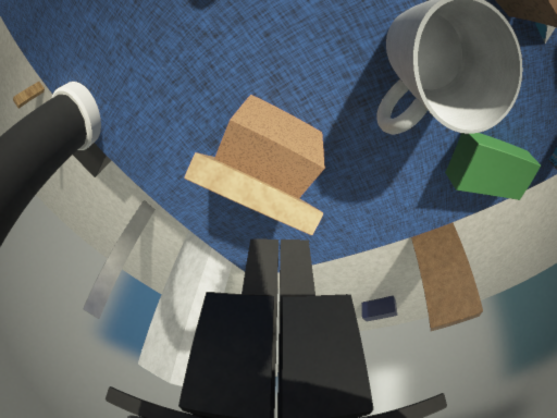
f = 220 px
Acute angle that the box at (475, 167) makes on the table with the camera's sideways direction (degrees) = 2 degrees
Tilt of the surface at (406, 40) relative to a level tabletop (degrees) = 87 degrees
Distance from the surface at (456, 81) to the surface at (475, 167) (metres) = 0.078 m
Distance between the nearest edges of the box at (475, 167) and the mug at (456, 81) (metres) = 0.044 m
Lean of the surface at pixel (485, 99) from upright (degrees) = 4 degrees
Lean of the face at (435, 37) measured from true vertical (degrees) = 90 degrees
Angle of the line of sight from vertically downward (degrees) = 46 degrees
